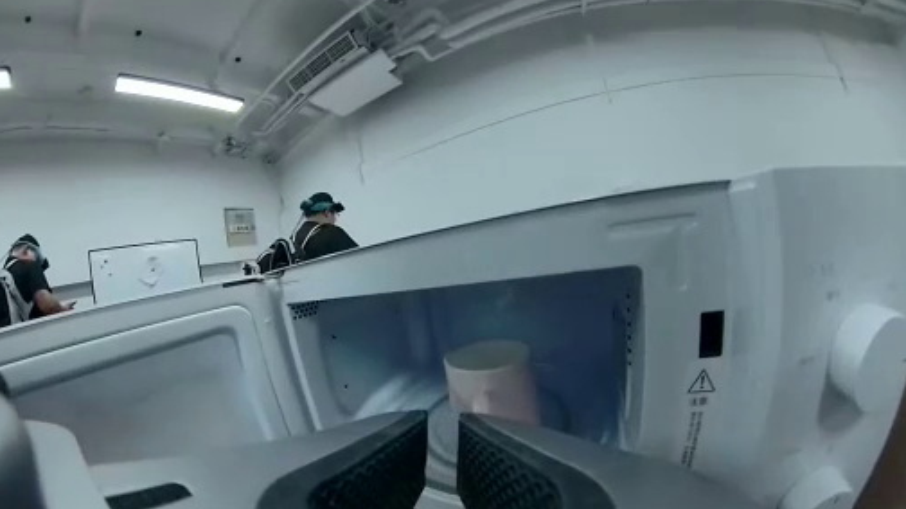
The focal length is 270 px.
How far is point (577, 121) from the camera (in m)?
1.828
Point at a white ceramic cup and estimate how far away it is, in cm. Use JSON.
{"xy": [488, 375], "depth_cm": 20.6}
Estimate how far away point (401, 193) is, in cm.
270.3
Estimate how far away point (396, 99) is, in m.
2.560
